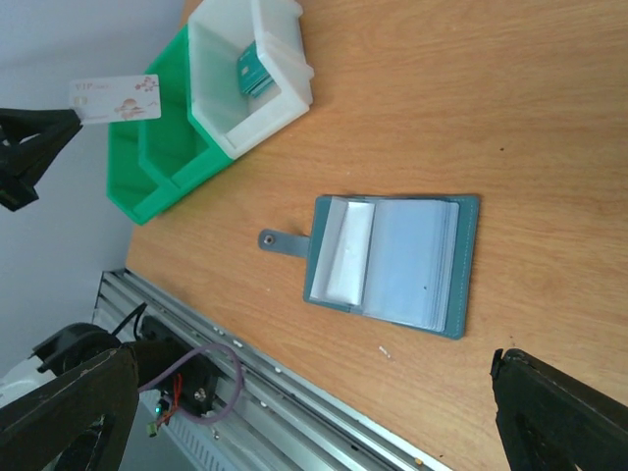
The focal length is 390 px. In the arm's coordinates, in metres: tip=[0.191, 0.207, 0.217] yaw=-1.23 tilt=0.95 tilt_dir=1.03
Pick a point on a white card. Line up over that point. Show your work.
White card: pixel (110, 98)
Going straight down, the gripper lands at: (532, 340)
Gap right in the image ≈ -0.309 m
Gap up in the image ≈ 0.227 m
Image right, in the arm's axes = (cos(yaw), sin(yaw)) = (cos(-1.23), sin(-1.23)) = (0.334, -0.942)
Image up, in the arm's axes = (-sin(yaw), cos(yaw)) = (0.942, 0.334)
Move = gap right × image right + gap up × image up = -0.309 × (0.334, -0.942) + 0.227 × (0.942, 0.334) = (0.111, 0.367) m
New position = tip + move = (0.191, 0.207) + (0.111, 0.367) = (0.302, 0.574) m
Length of the move = √(0.111² + 0.367²) = 0.383 m
Lined up to begin with (within 0.02 m)? 0.383 ≥ 0.02, so no
